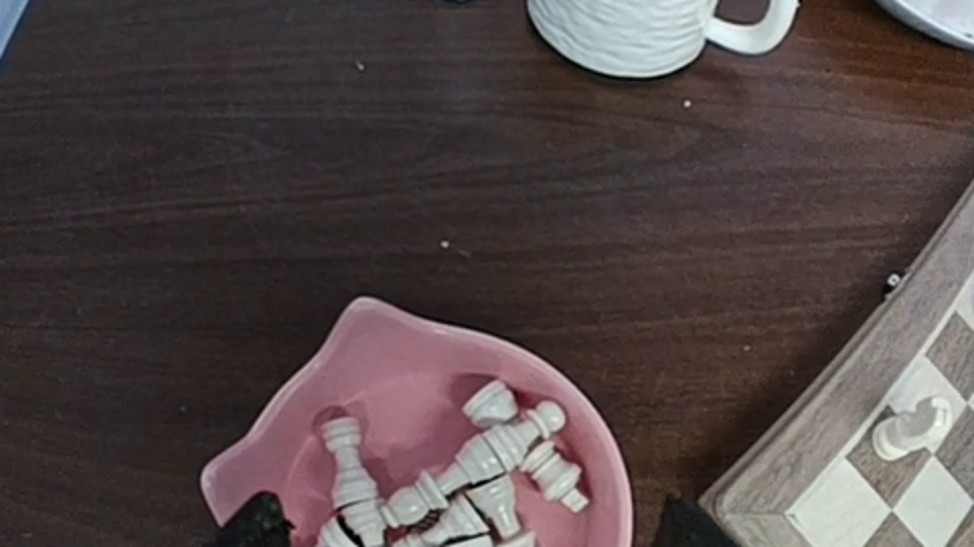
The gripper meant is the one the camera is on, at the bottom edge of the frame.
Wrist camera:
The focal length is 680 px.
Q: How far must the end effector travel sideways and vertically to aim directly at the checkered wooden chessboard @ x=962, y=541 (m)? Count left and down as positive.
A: [-0.191, 0.120]
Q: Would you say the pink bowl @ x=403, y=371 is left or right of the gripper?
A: left
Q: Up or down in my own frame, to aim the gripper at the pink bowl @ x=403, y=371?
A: down
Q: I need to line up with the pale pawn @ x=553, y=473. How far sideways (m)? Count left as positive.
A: -0.028
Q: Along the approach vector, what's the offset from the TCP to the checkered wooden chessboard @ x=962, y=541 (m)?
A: 0.054
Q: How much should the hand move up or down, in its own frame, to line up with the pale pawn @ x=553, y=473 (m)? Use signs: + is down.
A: 0.093
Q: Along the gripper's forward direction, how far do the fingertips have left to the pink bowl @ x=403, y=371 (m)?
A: 0.126
